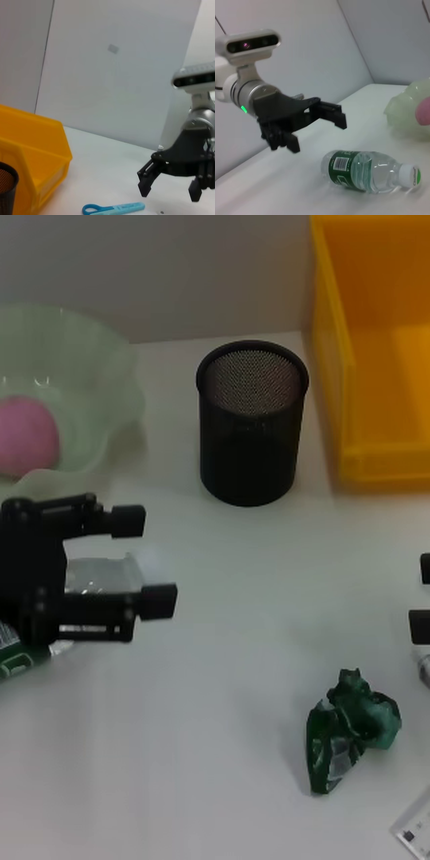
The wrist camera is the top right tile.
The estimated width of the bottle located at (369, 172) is 6.3 cm.
